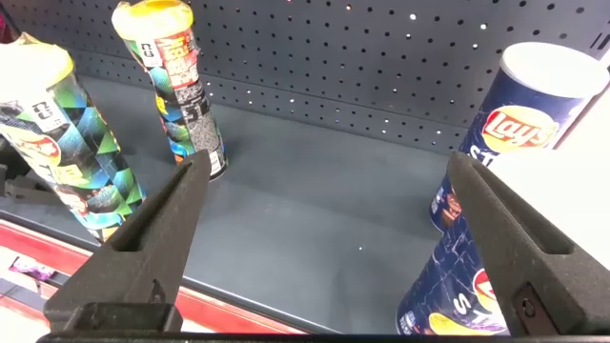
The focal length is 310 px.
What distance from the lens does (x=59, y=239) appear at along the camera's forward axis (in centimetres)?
35.4

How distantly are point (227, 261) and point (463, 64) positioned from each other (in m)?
0.356

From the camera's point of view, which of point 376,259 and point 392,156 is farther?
point 392,156

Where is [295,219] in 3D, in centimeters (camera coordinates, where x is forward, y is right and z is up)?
(37.6, -0.9, -5.6)

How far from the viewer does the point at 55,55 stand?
0.702 ft

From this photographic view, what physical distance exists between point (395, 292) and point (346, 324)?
61mm

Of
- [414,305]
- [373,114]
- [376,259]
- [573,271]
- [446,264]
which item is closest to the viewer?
[573,271]

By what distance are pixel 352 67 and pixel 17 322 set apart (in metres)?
1.363

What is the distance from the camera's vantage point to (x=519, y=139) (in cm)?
24.3

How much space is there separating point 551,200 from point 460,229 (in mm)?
41

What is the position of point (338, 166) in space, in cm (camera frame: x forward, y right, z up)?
(44.2, 5.1, 1.0)

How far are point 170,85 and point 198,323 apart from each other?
0.238 metres

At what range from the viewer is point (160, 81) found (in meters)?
0.290

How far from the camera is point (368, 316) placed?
30.0 cm

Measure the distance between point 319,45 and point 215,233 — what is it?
275 mm

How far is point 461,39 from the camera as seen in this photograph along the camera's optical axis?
351 millimetres

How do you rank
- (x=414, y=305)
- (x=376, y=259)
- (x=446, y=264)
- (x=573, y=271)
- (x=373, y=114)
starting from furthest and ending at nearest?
1. (x=373, y=114)
2. (x=376, y=259)
3. (x=414, y=305)
4. (x=446, y=264)
5. (x=573, y=271)

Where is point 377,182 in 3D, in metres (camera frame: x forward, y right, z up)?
(0.422, 0.101, -0.012)

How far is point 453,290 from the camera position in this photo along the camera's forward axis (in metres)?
0.171

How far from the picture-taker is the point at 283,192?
406mm

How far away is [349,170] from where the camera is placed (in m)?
0.437

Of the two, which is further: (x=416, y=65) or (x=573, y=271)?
(x=416, y=65)

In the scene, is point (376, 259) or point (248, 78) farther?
point (248, 78)
